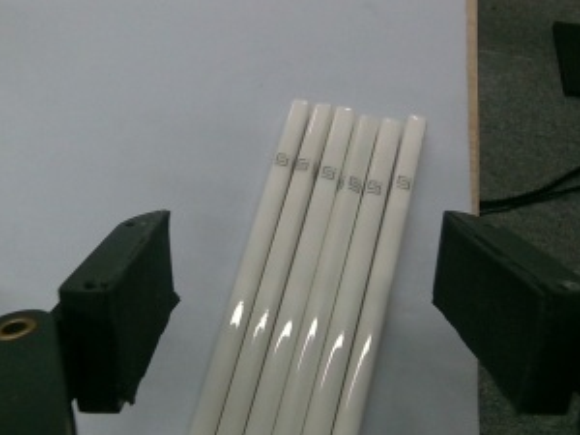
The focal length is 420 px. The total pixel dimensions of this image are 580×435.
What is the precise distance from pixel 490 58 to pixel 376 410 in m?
1.352

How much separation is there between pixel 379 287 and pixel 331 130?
5.9 centimetres

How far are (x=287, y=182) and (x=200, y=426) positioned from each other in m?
0.076

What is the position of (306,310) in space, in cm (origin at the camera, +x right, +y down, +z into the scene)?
(0.5, 2.6, 12.0)

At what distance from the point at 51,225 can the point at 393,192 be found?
0.114m

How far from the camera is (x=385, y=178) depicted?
0.141 meters

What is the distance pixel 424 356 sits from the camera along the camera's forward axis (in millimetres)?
119

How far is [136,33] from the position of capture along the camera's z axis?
18.5 cm

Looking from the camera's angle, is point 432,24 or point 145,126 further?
point 432,24

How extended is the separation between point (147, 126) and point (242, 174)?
4.4 centimetres

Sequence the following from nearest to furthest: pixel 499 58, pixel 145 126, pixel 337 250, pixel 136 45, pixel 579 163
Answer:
pixel 337 250, pixel 145 126, pixel 136 45, pixel 579 163, pixel 499 58

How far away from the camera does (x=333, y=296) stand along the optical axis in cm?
12.2

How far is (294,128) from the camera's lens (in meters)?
0.151

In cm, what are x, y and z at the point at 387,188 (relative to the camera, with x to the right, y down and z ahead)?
(3.2, -1.0, 14.1)

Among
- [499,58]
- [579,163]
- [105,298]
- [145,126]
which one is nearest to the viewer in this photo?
[105,298]

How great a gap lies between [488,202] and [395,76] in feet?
2.960

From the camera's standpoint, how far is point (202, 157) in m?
0.152

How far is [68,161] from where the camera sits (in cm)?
14.8

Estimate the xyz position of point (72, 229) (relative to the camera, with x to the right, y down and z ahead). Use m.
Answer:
(-0.072, 0.004, 0.135)

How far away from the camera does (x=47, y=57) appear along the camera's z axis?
176mm

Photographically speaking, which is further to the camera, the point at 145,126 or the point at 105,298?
the point at 145,126

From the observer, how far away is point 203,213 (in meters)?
0.140

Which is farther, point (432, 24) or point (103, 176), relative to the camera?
point (432, 24)
